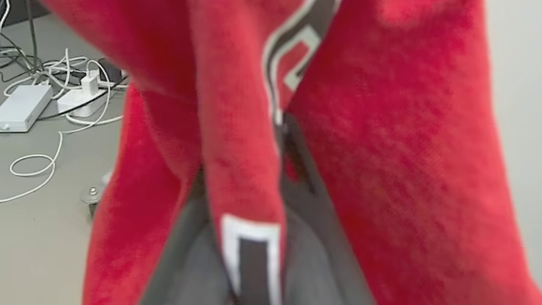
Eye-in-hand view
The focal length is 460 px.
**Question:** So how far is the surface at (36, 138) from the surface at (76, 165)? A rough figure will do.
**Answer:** ~16 centimeters

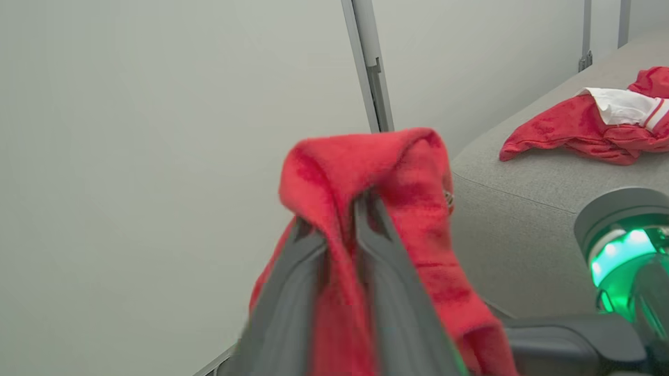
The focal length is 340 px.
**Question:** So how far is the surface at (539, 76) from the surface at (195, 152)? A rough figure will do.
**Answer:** ~116 centimeters

